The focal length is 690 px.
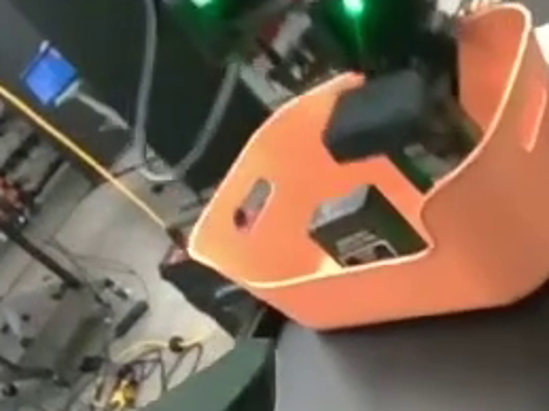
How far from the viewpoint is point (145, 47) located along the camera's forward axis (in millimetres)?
2923

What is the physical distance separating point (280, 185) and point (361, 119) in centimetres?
22.8

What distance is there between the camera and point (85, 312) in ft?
10.532

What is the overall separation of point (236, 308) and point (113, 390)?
2.198 m

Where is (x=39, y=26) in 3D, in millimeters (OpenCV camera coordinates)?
(-976, -748, 3065)

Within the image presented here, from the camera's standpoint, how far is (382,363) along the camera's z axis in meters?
0.472

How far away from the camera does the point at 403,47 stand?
15.92 inches

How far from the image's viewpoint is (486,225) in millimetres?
374

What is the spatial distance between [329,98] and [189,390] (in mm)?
508

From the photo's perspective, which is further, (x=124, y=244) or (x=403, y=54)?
(x=124, y=244)

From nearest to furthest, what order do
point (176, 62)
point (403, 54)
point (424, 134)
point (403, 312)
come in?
point (424, 134), point (403, 54), point (403, 312), point (176, 62)

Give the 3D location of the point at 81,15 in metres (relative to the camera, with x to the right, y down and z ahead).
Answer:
(-0.776, -0.770, 2.964)

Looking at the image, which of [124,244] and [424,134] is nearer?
[424,134]

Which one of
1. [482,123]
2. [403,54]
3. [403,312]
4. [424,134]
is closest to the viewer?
[424,134]

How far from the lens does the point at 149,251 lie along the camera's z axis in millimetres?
3462

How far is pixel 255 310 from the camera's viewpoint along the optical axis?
0.613 m

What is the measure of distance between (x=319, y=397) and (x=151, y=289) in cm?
268.1

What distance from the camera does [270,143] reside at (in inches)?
23.69

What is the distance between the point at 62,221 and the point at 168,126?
157.5 cm

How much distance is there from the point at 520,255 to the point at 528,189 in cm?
3.9

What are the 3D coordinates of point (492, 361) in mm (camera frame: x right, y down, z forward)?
(133, 95, 402)

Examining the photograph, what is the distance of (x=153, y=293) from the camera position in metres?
3.069
